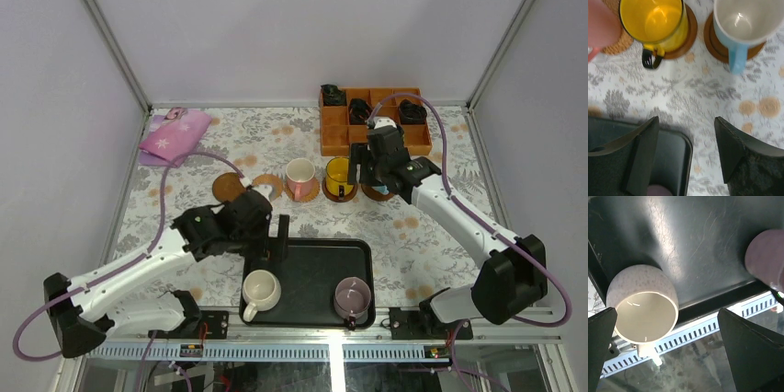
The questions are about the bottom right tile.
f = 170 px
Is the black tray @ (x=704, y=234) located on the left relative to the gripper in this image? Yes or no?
No.
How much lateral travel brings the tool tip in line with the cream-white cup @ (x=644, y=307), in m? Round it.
0.04 m left.
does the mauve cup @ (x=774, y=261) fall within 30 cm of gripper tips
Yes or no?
Yes.
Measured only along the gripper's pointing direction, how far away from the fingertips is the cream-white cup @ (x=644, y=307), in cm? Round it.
7 cm.
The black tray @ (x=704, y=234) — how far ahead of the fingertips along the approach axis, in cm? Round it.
15 cm.
